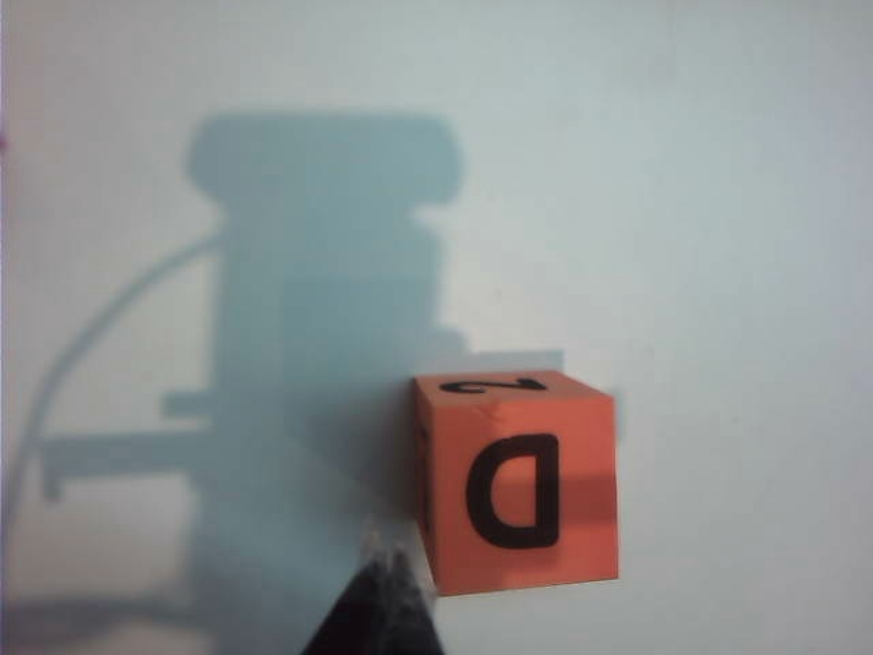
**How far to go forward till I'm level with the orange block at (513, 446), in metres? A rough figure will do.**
0.06 m

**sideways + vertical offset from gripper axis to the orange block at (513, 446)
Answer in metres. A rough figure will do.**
0.03 m to the right and 0.03 m down

